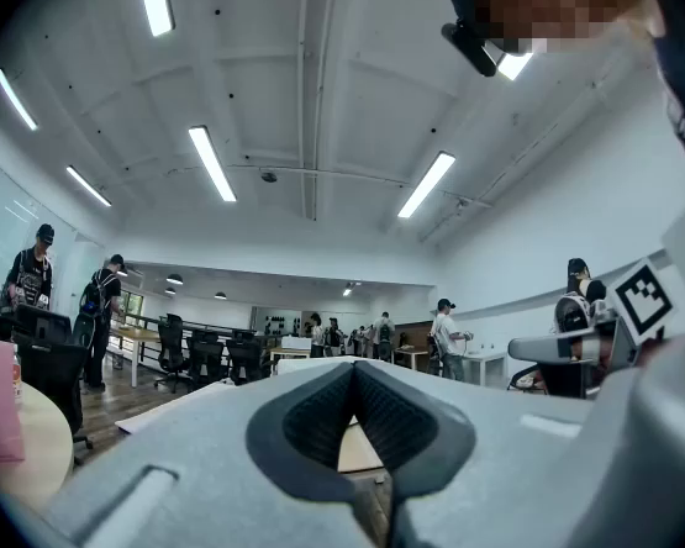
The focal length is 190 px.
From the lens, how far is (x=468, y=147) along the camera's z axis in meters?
1.80

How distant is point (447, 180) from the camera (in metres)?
2.41

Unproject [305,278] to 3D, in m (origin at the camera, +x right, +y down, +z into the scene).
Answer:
(-0.719, 0.083, 3.577)

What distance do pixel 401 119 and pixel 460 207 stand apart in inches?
58.51

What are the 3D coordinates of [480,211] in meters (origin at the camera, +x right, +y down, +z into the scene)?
(2.434, -1.114, 2.710)

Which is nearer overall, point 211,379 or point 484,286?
point 211,379

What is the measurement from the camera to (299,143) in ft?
7.01

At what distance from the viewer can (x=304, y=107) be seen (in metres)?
1.71

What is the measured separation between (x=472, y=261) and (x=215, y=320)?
248.52 inches

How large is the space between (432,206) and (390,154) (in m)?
1.33

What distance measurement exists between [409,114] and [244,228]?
11.405 ft

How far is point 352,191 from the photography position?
3.10 m

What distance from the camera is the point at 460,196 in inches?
91.40

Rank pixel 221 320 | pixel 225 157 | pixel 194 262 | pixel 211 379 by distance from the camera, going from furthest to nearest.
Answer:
pixel 221 320
pixel 194 262
pixel 225 157
pixel 211 379

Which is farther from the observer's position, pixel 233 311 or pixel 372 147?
pixel 233 311

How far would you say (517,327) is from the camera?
78.80 inches

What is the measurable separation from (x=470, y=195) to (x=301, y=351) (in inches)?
168.60

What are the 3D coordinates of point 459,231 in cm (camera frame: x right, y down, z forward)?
(233.0, -85.6, 325.9)

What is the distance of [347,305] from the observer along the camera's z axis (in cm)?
539.5

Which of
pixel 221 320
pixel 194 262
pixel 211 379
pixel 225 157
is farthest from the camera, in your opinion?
pixel 221 320

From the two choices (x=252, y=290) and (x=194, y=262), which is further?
(x=252, y=290)

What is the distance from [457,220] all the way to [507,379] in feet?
9.35

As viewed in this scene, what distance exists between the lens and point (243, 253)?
3.44m
